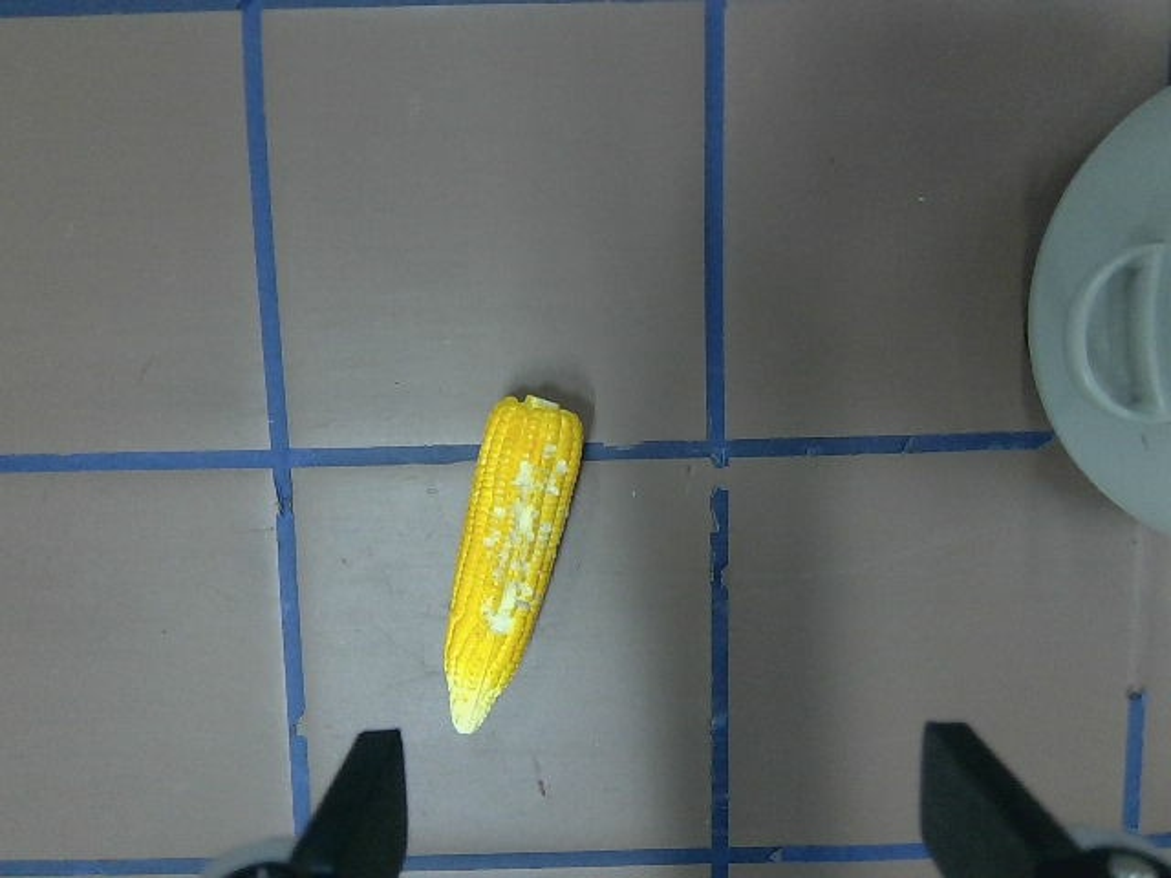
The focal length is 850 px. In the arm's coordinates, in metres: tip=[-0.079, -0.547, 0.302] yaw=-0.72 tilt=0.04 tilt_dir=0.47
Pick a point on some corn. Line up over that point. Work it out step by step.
Corn: pixel (531, 452)
Going straight down, the gripper lands at: (608, 506)
Error right in the image ≈ -0.039 m
Error up in the image ≈ 0.035 m
Image right, in the arm's axes = (cos(yaw), sin(yaw)) = (cos(-0.72), sin(-0.72)) = (0.752, -0.659)
Image up, in the arm's axes = (-sin(yaw), cos(yaw)) = (0.659, 0.752)
Move = error right × image right + error up × image up = -0.039 × (0.752, -0.659) + 0.035 × (0.659, 0.752) = (-0.006, 0.052) m
Goal = tip + move = (-0.079, -0.547) + (-0.006, 0.052) = (-0.085, -0.495) m
Length of the move = √((-0.006)² + 0.052²) = 0.052 m
Already lined up (within 0.02 m)? 0.052 ≥ 0.02, so no
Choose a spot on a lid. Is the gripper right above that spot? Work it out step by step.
Lid: pixel (1100, 302)
Going straight down, the gripper lands at: (608, 506)
Error right in the image ≈ 0.204 m
Error up in the image ≈ 0.096 m
Image right, in the arm's axes = (cos(yaw), sin(yaw)) = (cos(-0.72), sin(-0.72)) = (0.752, -0.659)
Image up, in the arm's axes = (-sin(yaw), cos(yaw)) = (0.659, 0.752)
Move = error right × image right + error up × image up = 0.204 × (0.752, -0.659) + 0.096 × (0.659, 0.752) = (0.217, -0.062) m
Goal = tip + move = (-0.079, -0.547) + (0.217, -0.062) = (0.138, -0.609) m
Length of the move = √(0.217² + (-0.062)²) = 0.226 m
Lined up (within 0.02 m)? 0.226 ≥ 0.02, so no
